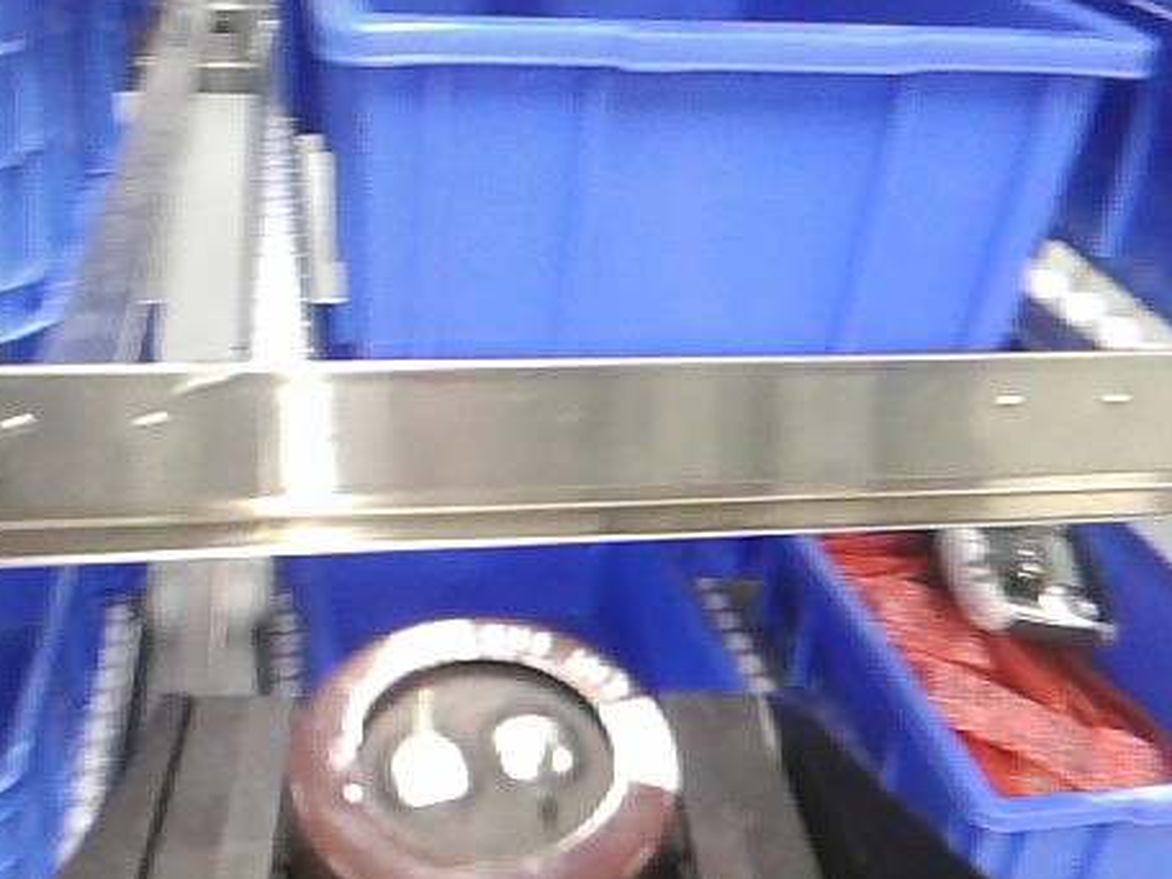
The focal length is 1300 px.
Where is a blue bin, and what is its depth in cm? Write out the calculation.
Position in the image: (682, 152)
Opposite edges: (322, 113), (1095, 105)
Size in pixels = √((1095 - 322)² + (113 - 105)²) = 773 px
Real size ≈ 34.7 cm
Depth = focal length × real size / size in pixels = 1300 × 34.7 / 773 = 58.4 cm
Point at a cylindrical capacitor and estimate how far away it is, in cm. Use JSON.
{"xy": [481, 805], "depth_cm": 9.1}
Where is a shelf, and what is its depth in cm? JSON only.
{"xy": [476, 453], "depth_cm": 56.3}
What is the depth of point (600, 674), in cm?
10.1
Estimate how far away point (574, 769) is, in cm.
9.3
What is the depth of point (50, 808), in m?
0.93
